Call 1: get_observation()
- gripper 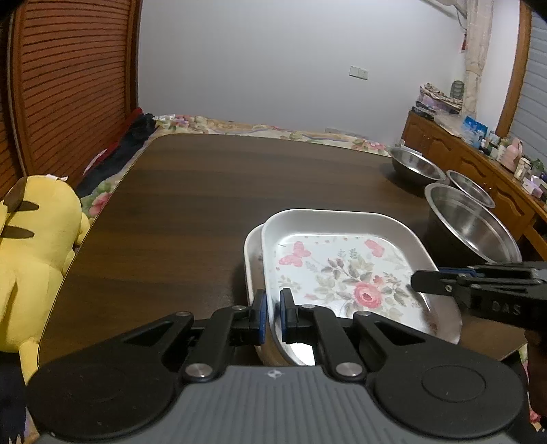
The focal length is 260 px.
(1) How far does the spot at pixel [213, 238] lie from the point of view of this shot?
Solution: I'd say 9.6 inches.
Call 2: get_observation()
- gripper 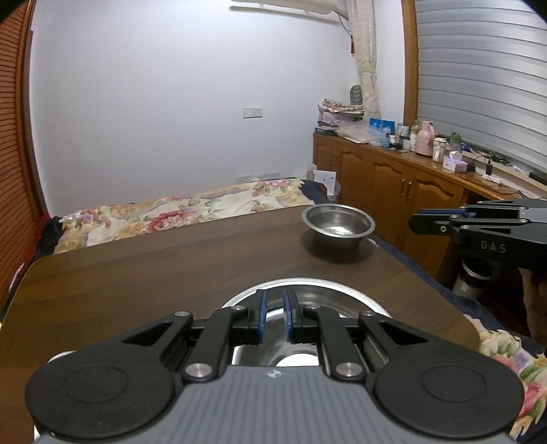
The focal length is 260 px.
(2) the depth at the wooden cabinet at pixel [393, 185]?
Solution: Its depth is about 57.8 inches.
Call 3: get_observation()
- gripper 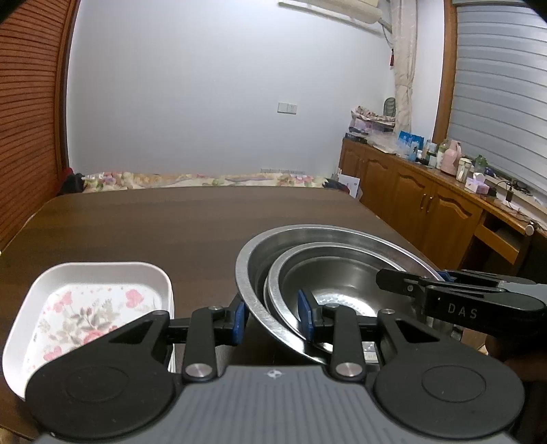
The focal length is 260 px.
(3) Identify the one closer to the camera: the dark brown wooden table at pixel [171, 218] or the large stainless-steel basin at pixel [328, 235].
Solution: That's the large stainless-steel basin.
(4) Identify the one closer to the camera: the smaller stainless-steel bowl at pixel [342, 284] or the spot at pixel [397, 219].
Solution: The smaller stainless-steel bowl at pixel [342, 284] is in front.
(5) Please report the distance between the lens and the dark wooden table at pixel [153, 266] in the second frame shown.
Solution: Close to 14.6 inches.
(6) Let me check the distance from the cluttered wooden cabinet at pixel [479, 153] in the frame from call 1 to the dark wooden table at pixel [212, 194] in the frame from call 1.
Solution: About 68.8 inches apart.
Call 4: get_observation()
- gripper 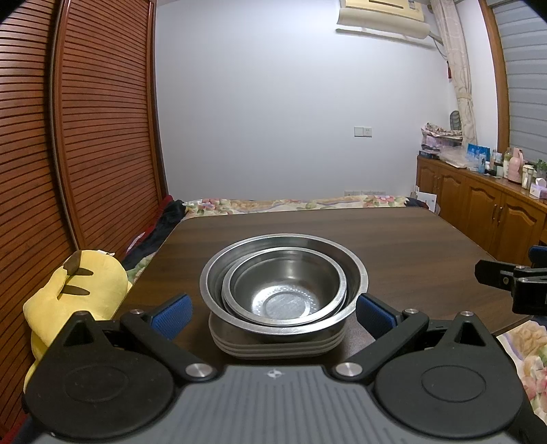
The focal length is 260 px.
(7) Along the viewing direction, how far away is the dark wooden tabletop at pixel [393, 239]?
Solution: The depth is 18.9 inches.
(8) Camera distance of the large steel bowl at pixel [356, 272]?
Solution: About 10.5 inches from the camera.
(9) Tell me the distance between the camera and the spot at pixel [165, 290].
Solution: 14.3 inches or so.
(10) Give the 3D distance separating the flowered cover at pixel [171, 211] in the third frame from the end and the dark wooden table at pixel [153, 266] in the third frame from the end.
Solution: Approximately 35.4 inches.
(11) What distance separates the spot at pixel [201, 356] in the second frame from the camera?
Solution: Roughly 2.6 inches.
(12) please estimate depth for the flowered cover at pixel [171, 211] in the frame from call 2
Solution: Roughly 46.9 inches.
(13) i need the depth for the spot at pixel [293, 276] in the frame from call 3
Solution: Close to 8.2 inches.
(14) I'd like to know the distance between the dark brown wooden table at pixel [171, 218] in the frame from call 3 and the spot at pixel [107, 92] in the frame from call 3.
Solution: 78.2 inches or so.
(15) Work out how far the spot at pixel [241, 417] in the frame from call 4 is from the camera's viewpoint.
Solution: It's about 1.7 inches away.
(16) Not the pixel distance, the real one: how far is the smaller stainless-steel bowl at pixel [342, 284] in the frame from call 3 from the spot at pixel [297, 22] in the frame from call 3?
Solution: Straight line: 90.5 inches.
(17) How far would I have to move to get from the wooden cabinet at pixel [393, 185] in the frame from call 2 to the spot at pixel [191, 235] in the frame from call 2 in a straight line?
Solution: 54.7 inches or so.
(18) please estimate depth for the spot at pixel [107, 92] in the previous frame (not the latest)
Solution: Around 57.7 inches.
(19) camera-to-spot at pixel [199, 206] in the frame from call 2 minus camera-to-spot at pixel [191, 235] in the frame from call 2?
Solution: By about 30.8 inches.
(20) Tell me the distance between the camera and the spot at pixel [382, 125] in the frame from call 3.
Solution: Looks like 75.2 inches.
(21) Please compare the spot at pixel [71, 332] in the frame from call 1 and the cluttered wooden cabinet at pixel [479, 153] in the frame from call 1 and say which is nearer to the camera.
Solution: The spot at pixel [71, 332] in the frame from call 1, it seems.
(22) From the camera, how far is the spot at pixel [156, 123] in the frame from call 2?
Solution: It's roughly 66.3 inches from the lens.
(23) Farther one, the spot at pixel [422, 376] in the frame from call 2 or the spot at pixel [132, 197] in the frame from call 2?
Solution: the spot at pixel [132, 197] in the frame from call 2
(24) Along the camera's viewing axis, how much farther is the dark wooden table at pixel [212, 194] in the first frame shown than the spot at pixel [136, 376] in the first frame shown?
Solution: It's 9.7 inches farther away.
